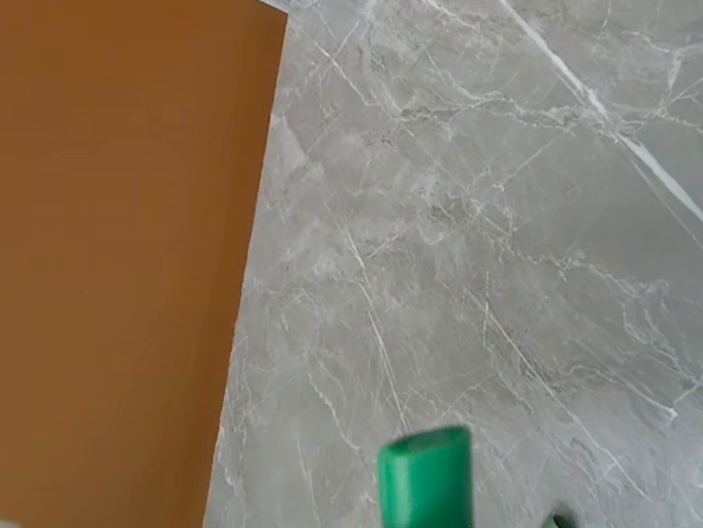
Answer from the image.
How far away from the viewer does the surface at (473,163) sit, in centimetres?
Approximately 43.2 centimetres.
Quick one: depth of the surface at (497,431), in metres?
Approximately 0.381 metres.
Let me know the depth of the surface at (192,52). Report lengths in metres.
Approximately 0.703 metres.
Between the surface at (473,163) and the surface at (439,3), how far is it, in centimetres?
Approximately 13.4 centimetres.
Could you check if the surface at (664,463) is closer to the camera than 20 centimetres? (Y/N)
N.
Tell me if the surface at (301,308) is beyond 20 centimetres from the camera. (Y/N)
Y.
